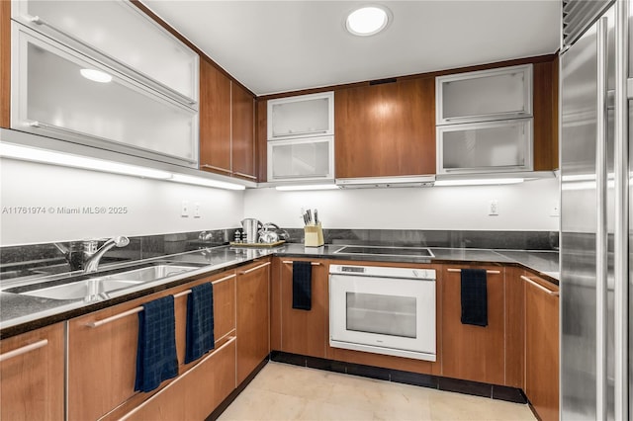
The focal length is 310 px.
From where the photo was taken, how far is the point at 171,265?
192cm

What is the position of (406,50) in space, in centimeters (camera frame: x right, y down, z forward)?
(63, -111, 214)

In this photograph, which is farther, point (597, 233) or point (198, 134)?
point (198, 134)

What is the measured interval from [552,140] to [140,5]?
271 centimetres

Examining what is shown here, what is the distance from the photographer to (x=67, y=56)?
4.23ft

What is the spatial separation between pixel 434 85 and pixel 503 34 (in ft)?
1.89

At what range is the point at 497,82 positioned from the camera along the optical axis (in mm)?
2316

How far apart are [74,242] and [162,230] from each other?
63 cm

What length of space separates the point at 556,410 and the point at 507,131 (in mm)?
1777

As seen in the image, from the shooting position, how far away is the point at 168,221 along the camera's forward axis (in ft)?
7.42

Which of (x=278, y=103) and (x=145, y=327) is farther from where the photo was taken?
(x=278, y=103)

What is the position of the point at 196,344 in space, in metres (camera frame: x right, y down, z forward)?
(-0.61, 0.68, 1.56)

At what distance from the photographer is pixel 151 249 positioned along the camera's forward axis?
2.07m

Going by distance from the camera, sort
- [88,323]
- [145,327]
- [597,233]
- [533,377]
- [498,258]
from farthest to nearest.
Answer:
[498,258], [533,377], [145,327], [88,323], [597,233]

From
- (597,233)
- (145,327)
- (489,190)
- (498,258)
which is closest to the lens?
(597,233)

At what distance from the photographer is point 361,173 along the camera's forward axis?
262 centimetres

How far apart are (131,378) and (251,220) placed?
1.75 metres

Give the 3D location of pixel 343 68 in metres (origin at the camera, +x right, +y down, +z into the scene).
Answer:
(0.21, -1.11, 2.40)

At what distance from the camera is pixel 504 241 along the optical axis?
8.32ft

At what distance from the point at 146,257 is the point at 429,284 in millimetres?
1907

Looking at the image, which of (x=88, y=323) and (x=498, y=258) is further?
(x=498, y=258)

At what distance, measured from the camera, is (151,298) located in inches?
52.9

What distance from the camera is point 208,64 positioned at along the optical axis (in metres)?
2.19
